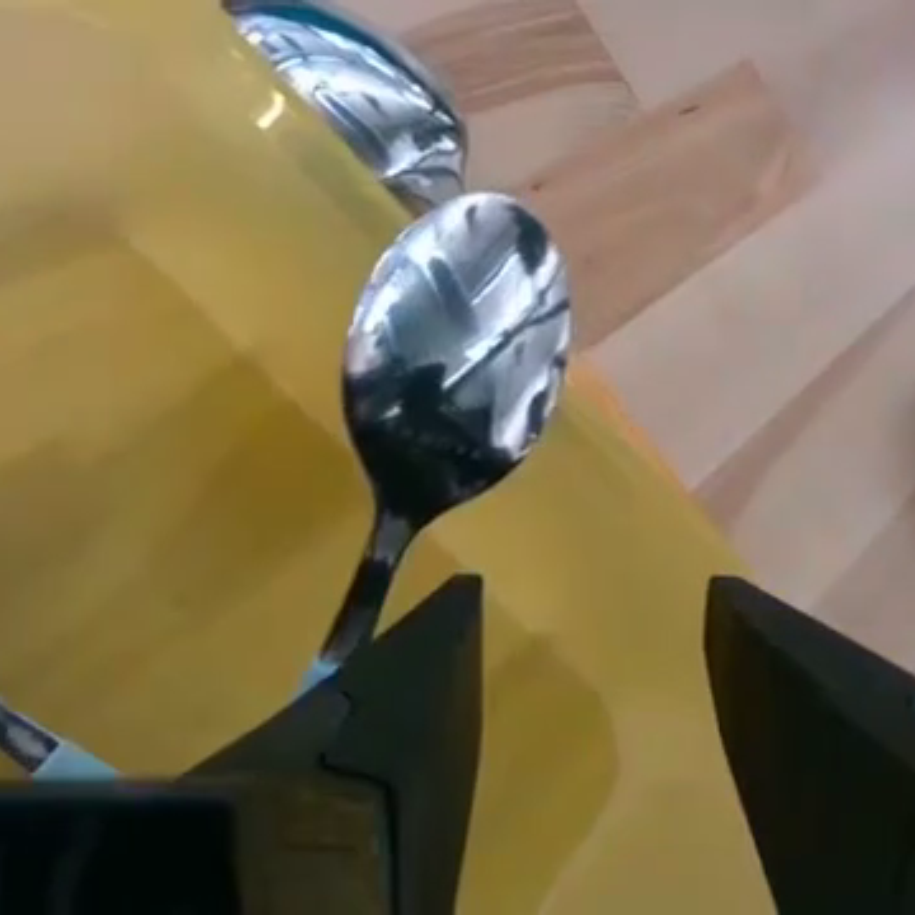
What's the horizontal offset of the blue-handled spoon at (440, 407) from the tool tip in this view (millimeters)? Answer in a sentence.
The left/right gap between the gripper fingers and the blue-handled spoon at (440, 407) measures 21 mm left.
I need the approach-axis distance from the fingertips to the blue-handled spoon at (440, 407). (Unit: millimeters) Answer in a sentence.
To be level with the blue-handled spoon at (440, 407), the gripper must still advance 7 mm.
